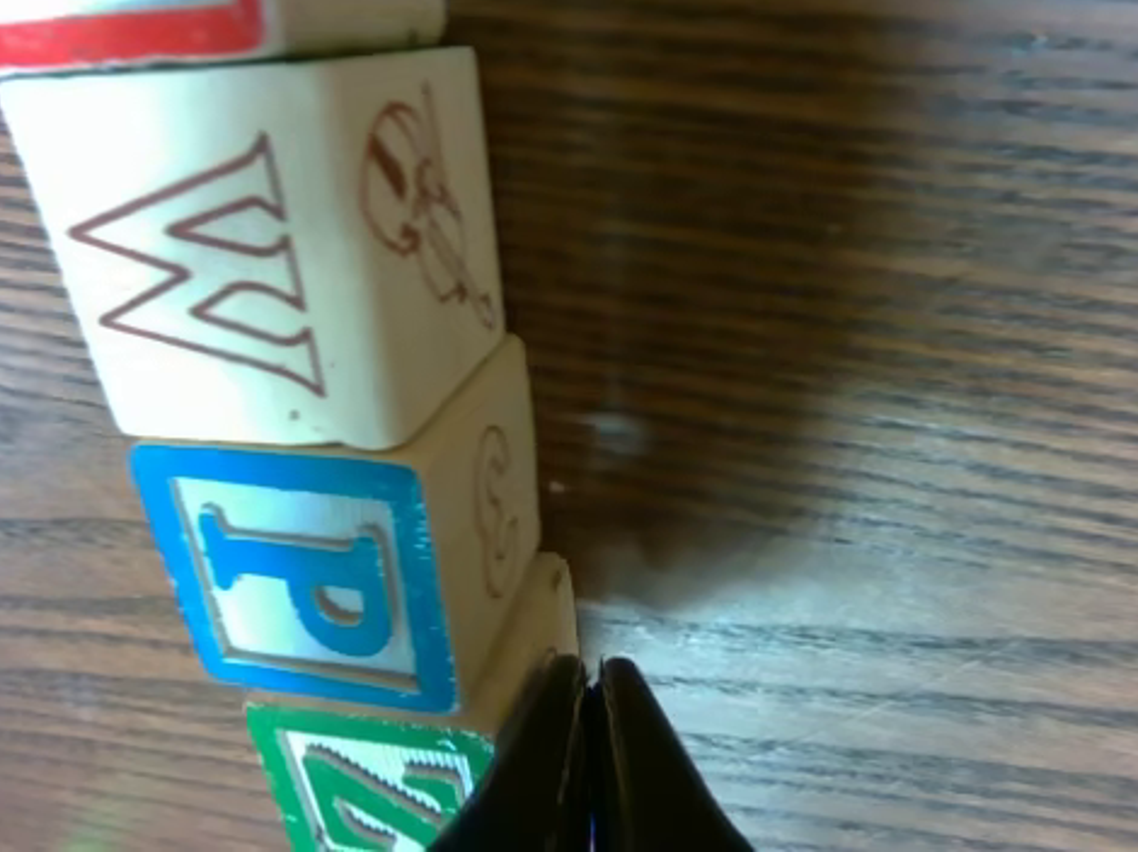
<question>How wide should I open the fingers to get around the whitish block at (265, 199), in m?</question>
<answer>about 0.038 metres</answer>
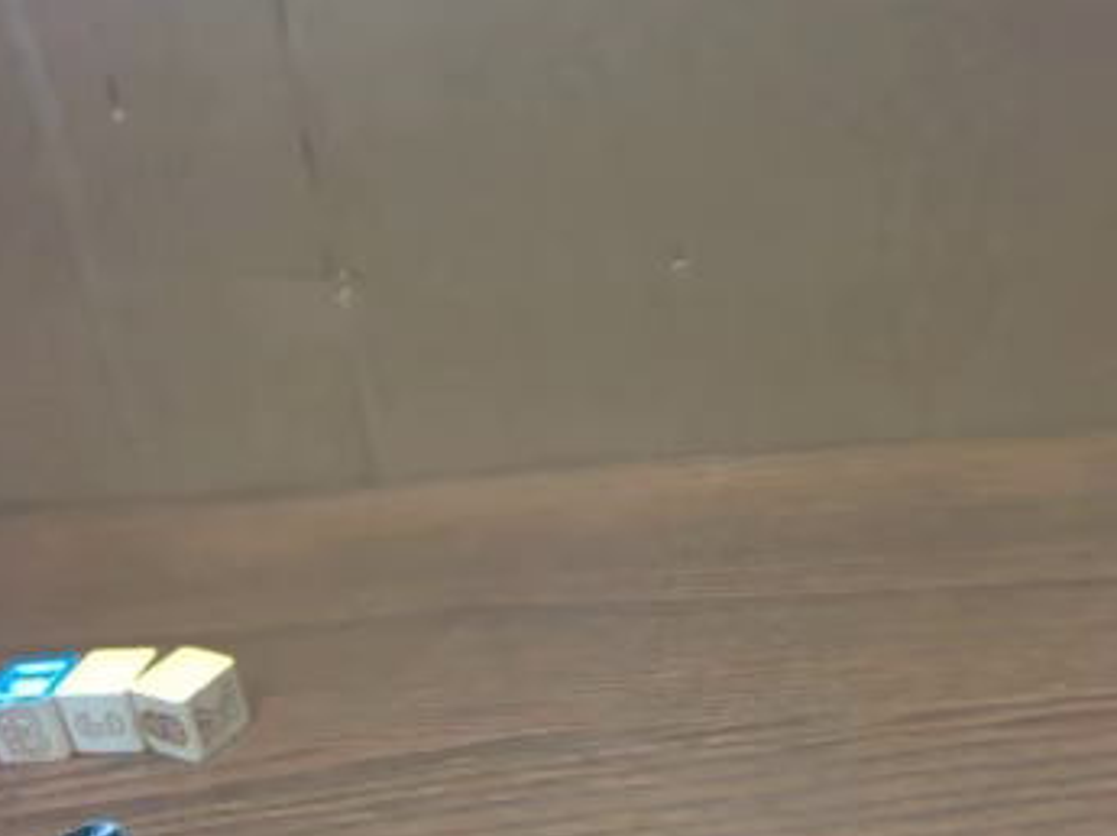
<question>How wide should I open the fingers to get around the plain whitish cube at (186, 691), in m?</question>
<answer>about 0.040 metres</answer>
